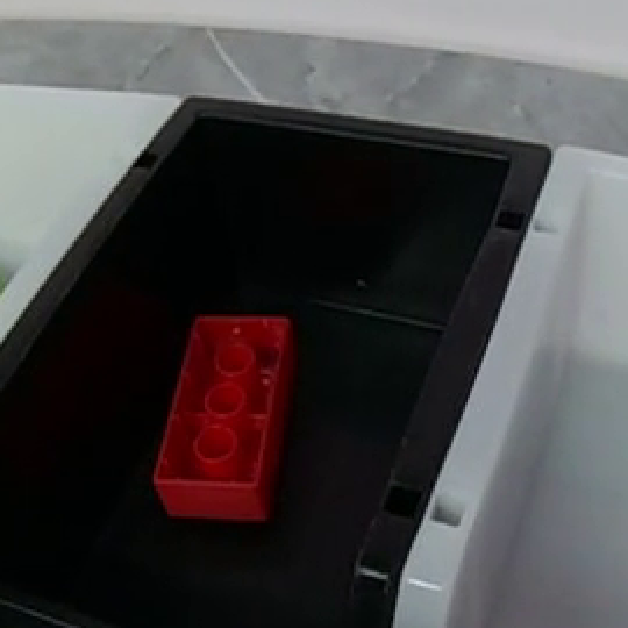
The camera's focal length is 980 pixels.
When grasped by the same hand, would the black container at [240, 605] stick out less far from the fingers than the red lego at [222, 454]?

No.

With the red lego at [222, 454] in the right hand and the black container at [240, 605] in the left, each pinched across its width, which hand has the smaller gap between its fingers, right arm or left arm?

Right arm.

